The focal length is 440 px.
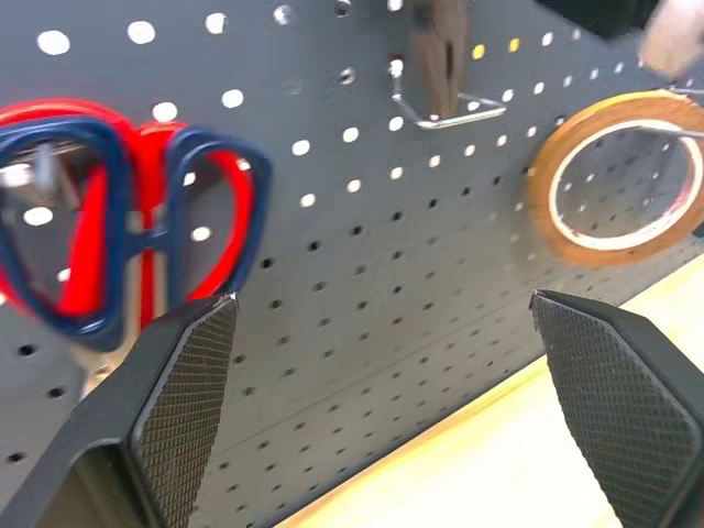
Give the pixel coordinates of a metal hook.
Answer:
(475,117)

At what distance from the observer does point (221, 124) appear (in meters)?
0.147

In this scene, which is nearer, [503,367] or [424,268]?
[424,268]

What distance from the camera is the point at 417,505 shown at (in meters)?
0.290

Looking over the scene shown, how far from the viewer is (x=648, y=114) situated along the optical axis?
218 mm

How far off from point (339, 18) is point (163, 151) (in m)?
0.076

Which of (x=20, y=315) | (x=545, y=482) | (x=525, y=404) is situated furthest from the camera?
(x=525, y=404)

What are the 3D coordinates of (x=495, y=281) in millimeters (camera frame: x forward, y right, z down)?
(288, 95, 10)

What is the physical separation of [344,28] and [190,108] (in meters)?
0.061

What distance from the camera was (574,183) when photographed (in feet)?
0.913

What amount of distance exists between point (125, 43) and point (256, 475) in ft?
0.747

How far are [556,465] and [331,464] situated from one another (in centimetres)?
15.9

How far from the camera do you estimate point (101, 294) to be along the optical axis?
0.141 m

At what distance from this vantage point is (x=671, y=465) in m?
0.062

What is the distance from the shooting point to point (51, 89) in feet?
0.386

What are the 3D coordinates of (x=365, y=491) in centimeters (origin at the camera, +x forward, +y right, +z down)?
(29.9, 0.9, 15.6)

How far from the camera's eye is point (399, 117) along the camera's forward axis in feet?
0.604

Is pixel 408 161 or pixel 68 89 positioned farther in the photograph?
pixel 408 161
